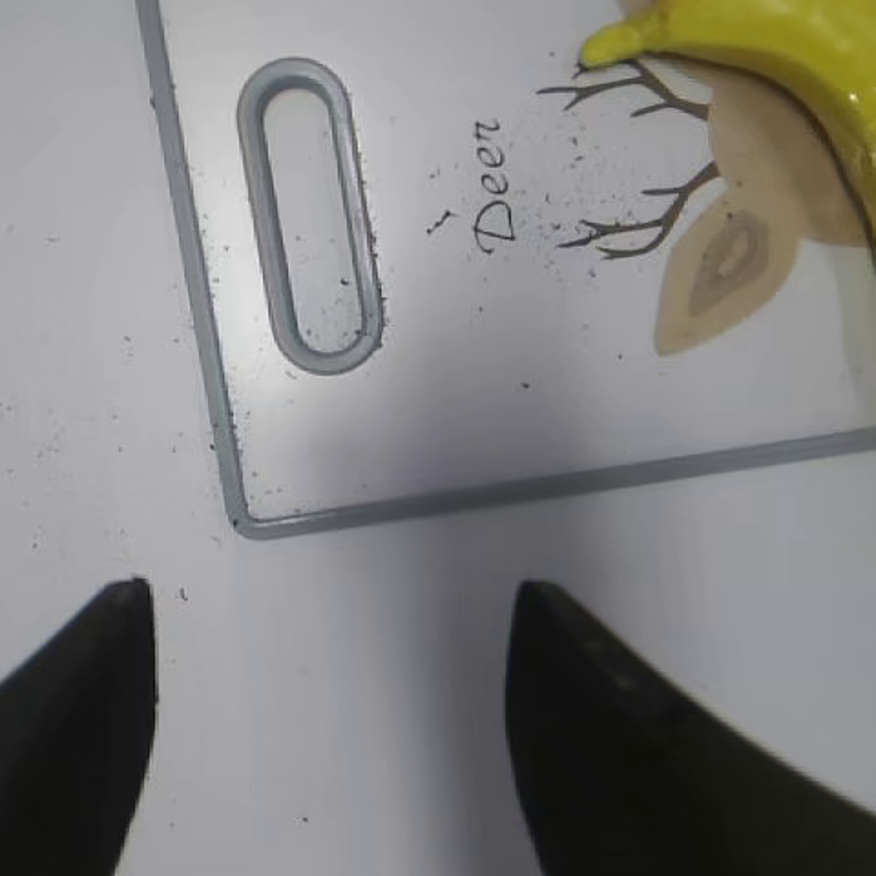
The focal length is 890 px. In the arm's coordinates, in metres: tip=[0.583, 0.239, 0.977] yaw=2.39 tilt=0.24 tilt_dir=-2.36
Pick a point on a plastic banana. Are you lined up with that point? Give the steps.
Plastic banana: at (825, 50)
Spot straight below the gripper: (317, 434)
Error right in the image: about 0.151 m
Error up in the image: about 0.124 m
Image right, in the arm's axes = (cos(yaw), sin(yaw)) = (cos(2.39), sin(2.39)) = (-0.731, 0.683)
Image up, in the arm's axes = (-sin(yaw), cos(yaw)) = (-0.683, -0.731)
Move = error right * image right + error up * image up = 0.151 * (-0.731, 0.683) + 0.124 * (-0.683, -0.731) = (-0.195, 0.012) m
Target = tip + move = (0.583, 0.239) + (-0.195, 0.012) = (0.388, 0.251) m
Length of the move = sqrt((-0.195)^2 + 0.012^2) = 0.195 m
Lined up (within 0.02 m)? 0.195 >= 0.02, so no
